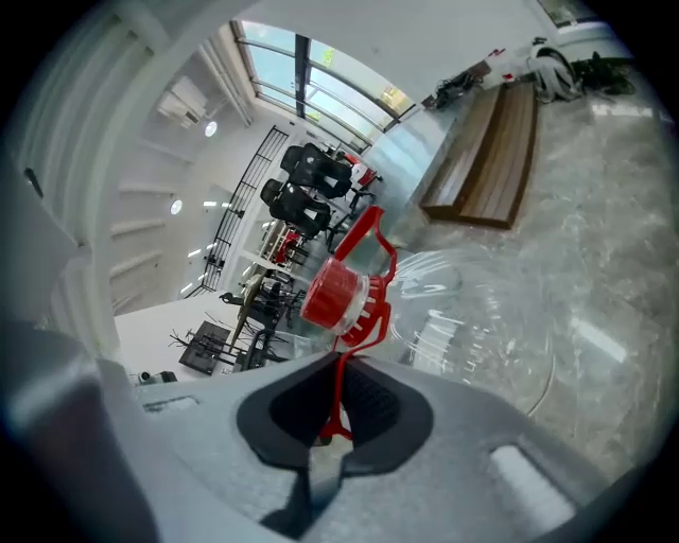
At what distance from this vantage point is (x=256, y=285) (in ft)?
5.083

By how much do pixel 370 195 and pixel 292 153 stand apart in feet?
3.380

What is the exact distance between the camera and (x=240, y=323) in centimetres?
155.2

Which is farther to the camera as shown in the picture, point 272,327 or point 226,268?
point 226,268

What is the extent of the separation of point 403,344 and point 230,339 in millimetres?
3755

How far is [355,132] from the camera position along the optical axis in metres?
3.821

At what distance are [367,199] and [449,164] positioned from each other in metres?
1.157

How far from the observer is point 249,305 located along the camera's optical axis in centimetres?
160.4

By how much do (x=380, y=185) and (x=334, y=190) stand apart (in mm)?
608

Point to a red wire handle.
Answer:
(361,246)

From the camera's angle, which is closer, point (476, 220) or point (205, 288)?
point (476, 220)

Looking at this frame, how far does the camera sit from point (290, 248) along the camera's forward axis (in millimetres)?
4160

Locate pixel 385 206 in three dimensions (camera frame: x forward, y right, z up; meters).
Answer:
(1.475, 0.436, 0.669)

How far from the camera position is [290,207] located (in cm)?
181.1

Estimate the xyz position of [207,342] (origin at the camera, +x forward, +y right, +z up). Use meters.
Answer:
(2.620, -2.789, -1.413)

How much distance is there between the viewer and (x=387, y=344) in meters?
0.884

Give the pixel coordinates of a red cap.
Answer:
[337,292]

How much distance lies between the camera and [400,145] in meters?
1.925

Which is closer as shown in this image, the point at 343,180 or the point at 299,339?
the point at 299,339
